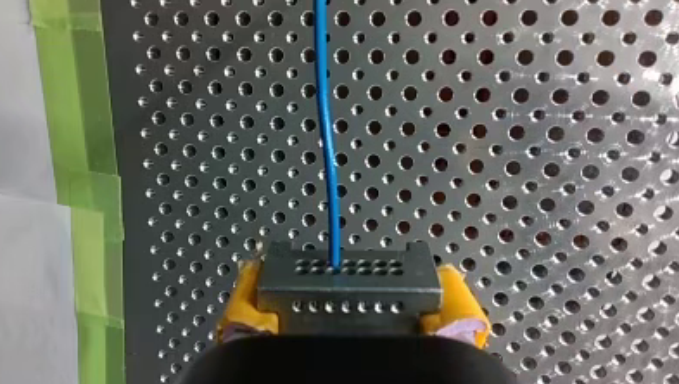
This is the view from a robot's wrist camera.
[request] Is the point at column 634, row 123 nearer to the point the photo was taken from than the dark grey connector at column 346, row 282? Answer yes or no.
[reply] no
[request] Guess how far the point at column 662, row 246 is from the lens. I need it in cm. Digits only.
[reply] 28.9
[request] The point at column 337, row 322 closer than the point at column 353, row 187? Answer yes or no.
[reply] yes
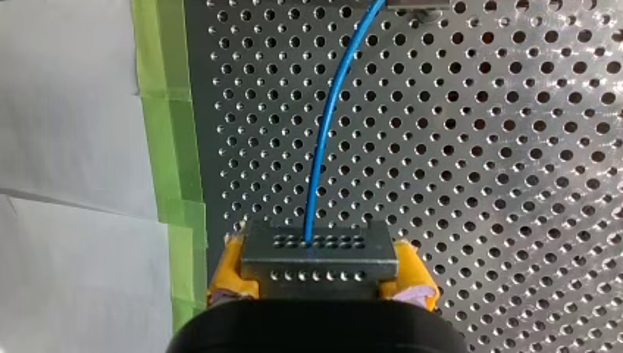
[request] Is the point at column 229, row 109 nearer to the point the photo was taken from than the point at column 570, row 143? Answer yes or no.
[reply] no
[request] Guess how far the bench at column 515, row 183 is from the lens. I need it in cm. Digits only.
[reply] 33.1
